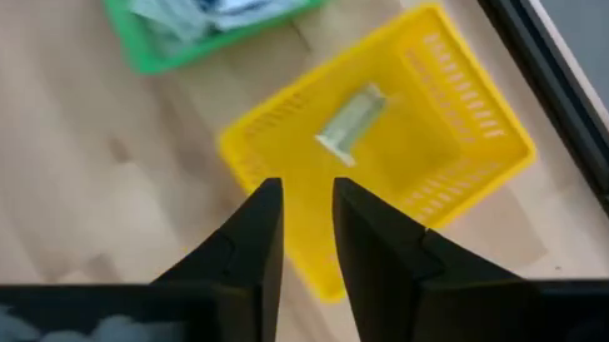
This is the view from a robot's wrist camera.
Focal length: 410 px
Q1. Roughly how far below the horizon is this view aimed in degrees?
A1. 82 deg.

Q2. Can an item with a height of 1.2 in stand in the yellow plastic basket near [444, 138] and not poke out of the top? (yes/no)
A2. Yes.

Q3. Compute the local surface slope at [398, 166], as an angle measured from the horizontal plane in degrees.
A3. 1 deg.

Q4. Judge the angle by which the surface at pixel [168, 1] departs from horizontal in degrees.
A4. 29 deg.

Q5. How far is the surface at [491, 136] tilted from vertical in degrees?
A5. 11 deg.

